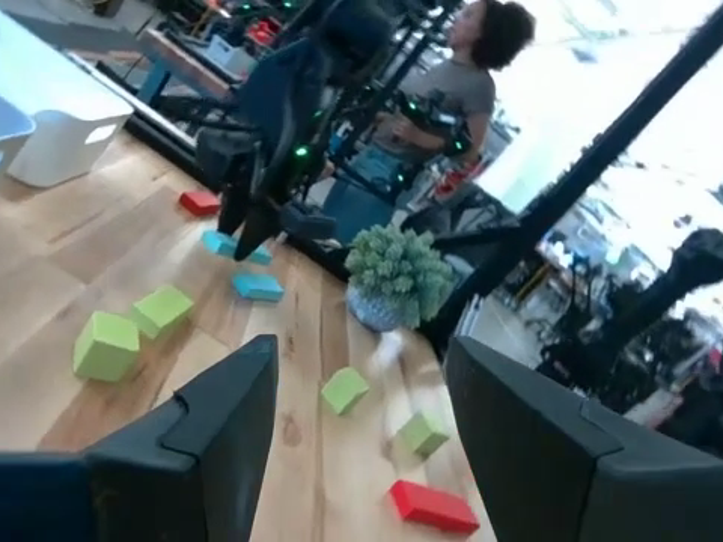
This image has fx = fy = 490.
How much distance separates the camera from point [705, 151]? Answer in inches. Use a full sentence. The z-distance from the camera to point [705, 151] is 150.2in.
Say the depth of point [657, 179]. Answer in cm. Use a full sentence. The distance from the camera to point [657, 179] is 399.1cm.
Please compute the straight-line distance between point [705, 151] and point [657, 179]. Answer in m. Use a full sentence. As the crow flies, point [705, 151] to point [657, 179] is 0.351m.
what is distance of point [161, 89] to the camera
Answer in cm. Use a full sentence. In this image, the depth of point [161, 89] is roughly 179.3cm.
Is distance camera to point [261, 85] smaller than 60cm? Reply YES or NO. YES
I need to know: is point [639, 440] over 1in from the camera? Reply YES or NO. YES
